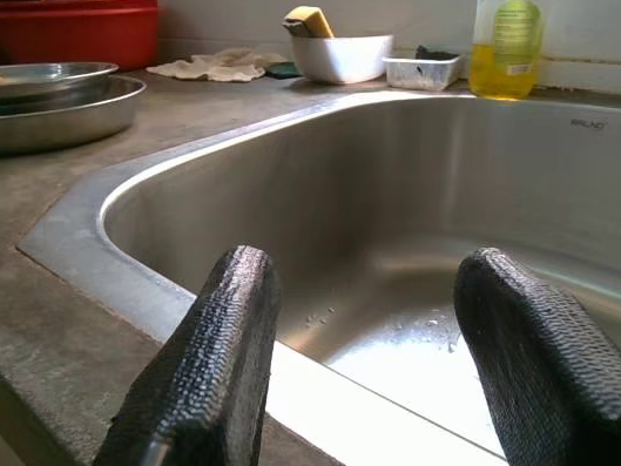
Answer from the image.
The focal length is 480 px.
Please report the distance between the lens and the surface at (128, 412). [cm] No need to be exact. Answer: Its depth is about 6 centimetres.
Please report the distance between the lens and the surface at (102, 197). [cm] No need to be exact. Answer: Its depth is about 27 centimetres.
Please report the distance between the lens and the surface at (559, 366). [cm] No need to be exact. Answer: Its depth is about 6 centimetres.
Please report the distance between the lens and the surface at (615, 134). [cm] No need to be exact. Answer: Its depth is about 44 centimetres.
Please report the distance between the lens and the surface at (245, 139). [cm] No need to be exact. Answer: Its depth is about 38 centimetres.
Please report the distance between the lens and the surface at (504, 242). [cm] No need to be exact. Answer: Its depth is about 53 centimetres.
